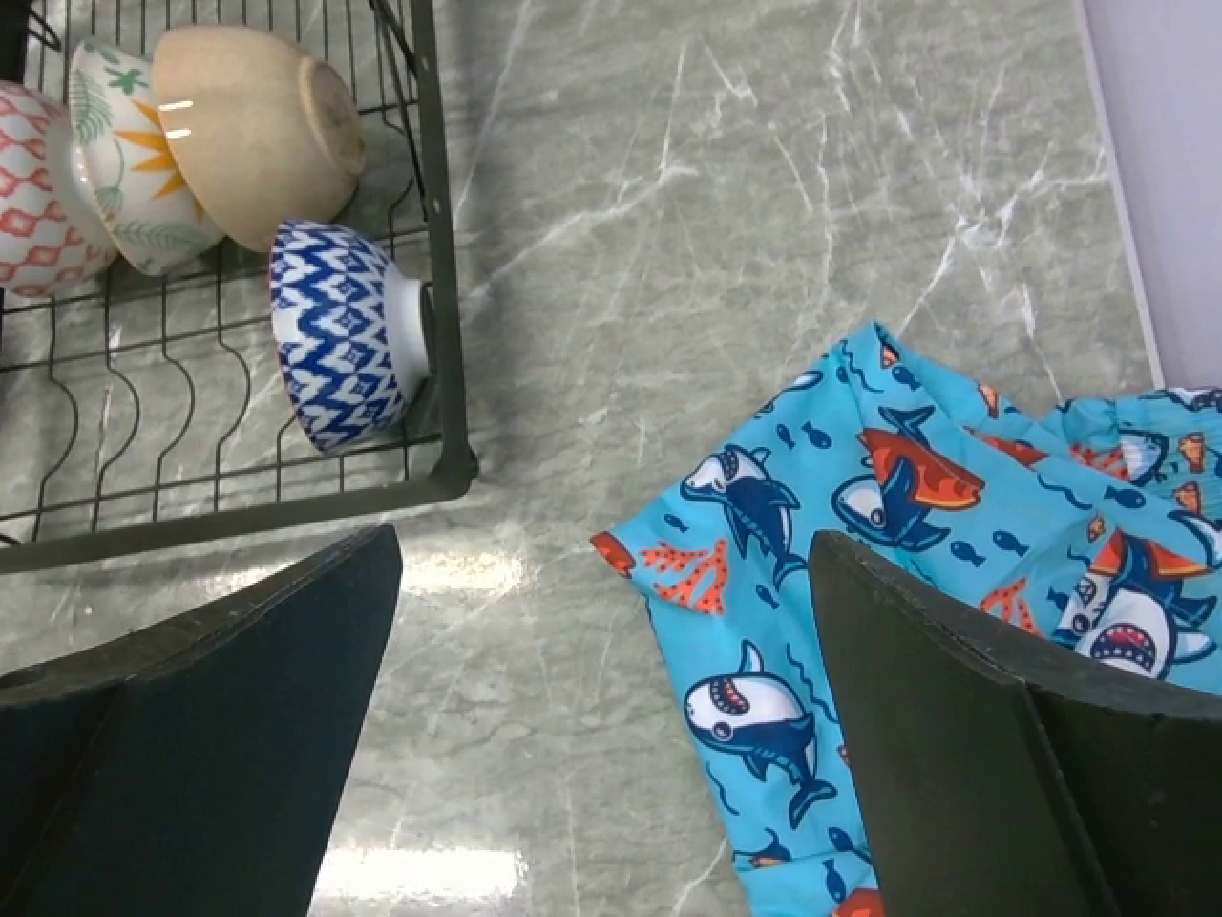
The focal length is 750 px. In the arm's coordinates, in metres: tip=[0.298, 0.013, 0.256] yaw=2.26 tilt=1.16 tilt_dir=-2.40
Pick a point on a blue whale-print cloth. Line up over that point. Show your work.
Blue whale-print cloth: at (1062, 524)
Going straight down, the gripper lands at: (670, 617)
Error right in the picture ≈ 0.170 m
Error up in the picture ≈ 0.037 m
Picture right, in the arm's axes = (cos(yaw), sin(yaw)) = (cos(2.26), sin(2.26)) = (-0.636, 0.772)
Picture up, in the arm's axes = (-sin(yaw), cos(yaw)) = (-0.772, -0.636)
Move = error right · picture right + error up · picture up = 0.170 · (-0.636, 0.772) + 0.037 · (-0.772, -0.636) = (-0.137, 0.108) m
Target = tip + move = (0.298, 0.013) + (-0.137, 0.108) = (0.161, 0.121) m
Length of the move = √((-0.137)² + 0.108²) = 0.174 m
Lined up already (within 0.02 m)? 0.174 ≥ 0.02, so no
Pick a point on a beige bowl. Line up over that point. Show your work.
Beige bowl: at (260, 123)
Going straight down, the gripper lands at: (670, 617)
Error right in the picture ≈ -0.191 m
Error up in the picture ≈ 0.231 m
Picture right, in the arm's axes = (cos(yaw), sin(yaw)) = (cos(2.26), sin(2.26)) = (-0.636, 0.772)
Picture up, in the arm's axes = (-sin(yaw), cos(yaw)) = (-0.772, -0.636)
Move = error right · picture right + error up · picture up = -0.191 · (-0.636, 0.772) + 0.231 · (-0.772, -0.636) = (-0.057, -0.294) m
Target = tip + move = (0.298, 0.013) + (-0.057, -0.294) = (0.241, -0.281) m
Length of the move = √((-0.057)² + (-0.294)²) = 0.299 m
Lined up already (within 0.02 m)? 0.299 ≥ 0.02, so no
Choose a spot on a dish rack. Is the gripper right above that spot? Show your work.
Dish rack: at (149, 434)
Going straight down, the gripper lands at: (670, 617)
Error right in the picture ≈ -0.301 m
Error up in the picture ≈ 0.106 m
Picture right, in the arm's axes = (cos(yaw), sin(yaw)) = (cos(2.26), sin(2.26)) = (-0.636, 0.772)
Picture up, in the arm's axes = (-sin(yaw), cos(yaw)) = (-0.772, -0.636)
Move = error right · picture right + error up · picture up = -0.301 · (-0.636, 0.772) + 0.106 · (-0.772, -0.636) = (0.110, -0.300) m
Target = tip + move = (0.298, 0.013) + (0.110, -0.300) = (0.408, -0.287) m
Length of the move = √(0.110² + (-0.300)²) = 0.320 m
Lined up (within 0.02 m)? 0.320 ≥ 0.02, so no
